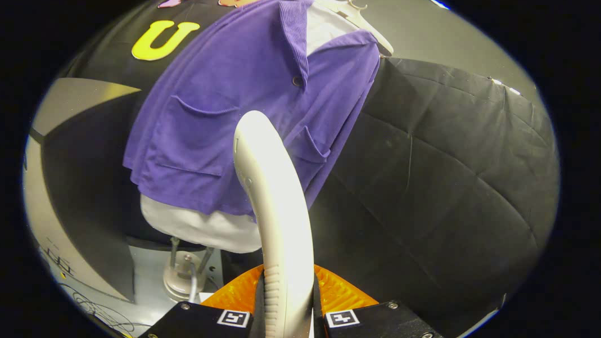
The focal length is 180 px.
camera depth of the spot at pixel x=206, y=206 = 0.270 metres
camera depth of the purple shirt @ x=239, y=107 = 0.250 metres
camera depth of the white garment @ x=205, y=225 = 0.286 metres
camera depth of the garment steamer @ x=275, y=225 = 0.105 metres
